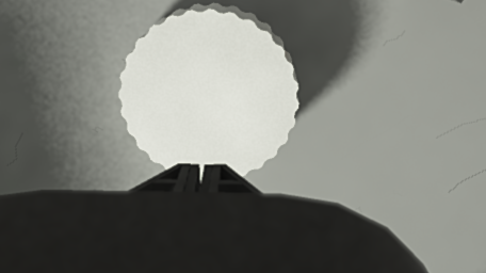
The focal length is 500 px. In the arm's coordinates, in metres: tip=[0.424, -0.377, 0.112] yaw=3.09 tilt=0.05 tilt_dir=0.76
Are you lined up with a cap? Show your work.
Cap: at (209, 90)
Spot straight below the gripper: (215, 125)
Gap right in the image ≈ -0.002 m
Gap up in the image ≈ 0.012 m
Image right, in the arm's axes = (cos(yaw), sin(yaw)) = (cos(3.09), sin(3.09)) = (-0.999, 0.052)
Image up, in the arm's axes = (-sin(yaw), cos(yaw)) = (-0.052, -0.999)
Move = gap right × image right + gap up × image up = -0.002 × (-0.999, 0.052) + 0.012 × (-0.052, -0.999) = (0.001, -0.012) m
Target = tip + move = (0.424, -0.377) + (0.001, -0.012) = (0.425, -0.389) m
Distance to move = √(0.001² + (-0.012)²) = 0.012 m
Lined up (within 0.02 m)? 0.012 < 0.02, so yes
